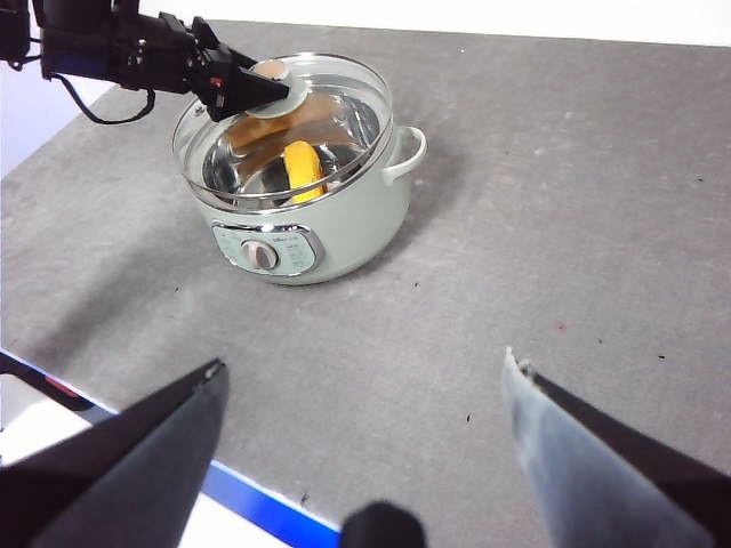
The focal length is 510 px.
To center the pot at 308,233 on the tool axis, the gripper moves 0.064 m to the left and 0.074 m down.
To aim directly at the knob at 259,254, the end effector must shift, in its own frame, down.
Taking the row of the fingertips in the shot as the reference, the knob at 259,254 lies above it.
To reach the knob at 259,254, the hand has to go left.
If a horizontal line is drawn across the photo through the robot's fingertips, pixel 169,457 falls below it.
